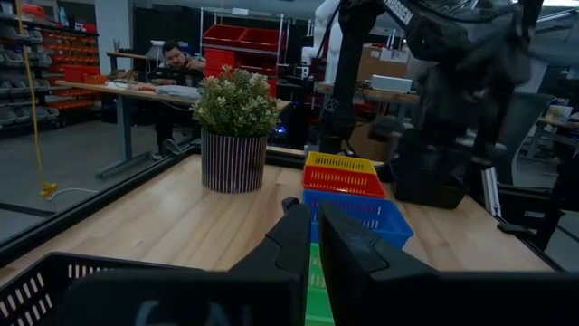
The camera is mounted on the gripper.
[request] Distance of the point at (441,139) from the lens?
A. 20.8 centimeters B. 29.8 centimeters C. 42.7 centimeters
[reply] C. 42.7 centimeters
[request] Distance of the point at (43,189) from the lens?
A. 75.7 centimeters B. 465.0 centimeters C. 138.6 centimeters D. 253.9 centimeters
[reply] D. 253.9 centimeters
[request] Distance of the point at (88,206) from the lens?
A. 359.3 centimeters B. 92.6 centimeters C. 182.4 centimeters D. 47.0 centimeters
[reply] D. 47.0 centimeters
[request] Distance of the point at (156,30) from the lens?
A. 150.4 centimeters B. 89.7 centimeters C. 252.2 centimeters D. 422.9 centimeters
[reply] D. 422.9 centimeters
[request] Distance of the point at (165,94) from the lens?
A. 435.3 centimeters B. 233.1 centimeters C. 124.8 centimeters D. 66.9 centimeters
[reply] B. 233.1 centimeters
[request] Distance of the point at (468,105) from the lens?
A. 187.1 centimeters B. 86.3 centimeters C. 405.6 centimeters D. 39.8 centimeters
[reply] D. 39.8 centimeters
